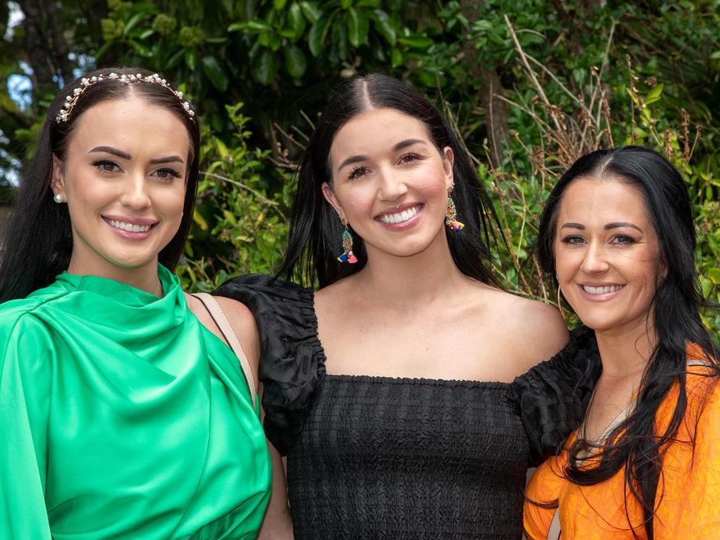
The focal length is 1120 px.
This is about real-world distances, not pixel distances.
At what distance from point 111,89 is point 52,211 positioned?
0.32m

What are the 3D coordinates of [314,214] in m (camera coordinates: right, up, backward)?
(-0.13, 0.16, -3.16)

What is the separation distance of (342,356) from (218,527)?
56 centimetres

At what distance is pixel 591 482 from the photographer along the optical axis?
2399 millimetres

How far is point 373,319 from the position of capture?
2946 millimetres

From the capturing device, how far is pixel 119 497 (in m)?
2.31

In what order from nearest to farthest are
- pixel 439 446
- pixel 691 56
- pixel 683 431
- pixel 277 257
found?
pixel 683 431, pixel 439 446, pixel 277 257, pixel 691 56

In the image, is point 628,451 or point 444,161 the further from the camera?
point 444,161

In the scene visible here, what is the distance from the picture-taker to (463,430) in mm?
2651

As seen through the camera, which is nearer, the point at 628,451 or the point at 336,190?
the point at 628,451

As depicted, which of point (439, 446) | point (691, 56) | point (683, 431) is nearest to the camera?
point (683, 431)

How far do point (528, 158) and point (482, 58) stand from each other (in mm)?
579

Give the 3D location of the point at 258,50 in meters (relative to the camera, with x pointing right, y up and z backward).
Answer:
(-0.49, 1.05, -5.37)

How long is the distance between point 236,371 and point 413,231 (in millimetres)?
561

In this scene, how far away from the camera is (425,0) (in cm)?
592

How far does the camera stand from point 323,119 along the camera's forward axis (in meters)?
3.03

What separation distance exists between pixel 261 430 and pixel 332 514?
0.27 m

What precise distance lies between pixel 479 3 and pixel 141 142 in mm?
2994

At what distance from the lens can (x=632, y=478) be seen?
7.49 feet

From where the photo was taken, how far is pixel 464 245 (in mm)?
3125

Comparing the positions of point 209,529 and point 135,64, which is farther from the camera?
point 135,64

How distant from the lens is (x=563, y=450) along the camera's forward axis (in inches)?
104

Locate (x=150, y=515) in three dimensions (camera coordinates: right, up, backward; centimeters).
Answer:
(-44, -52, -235)
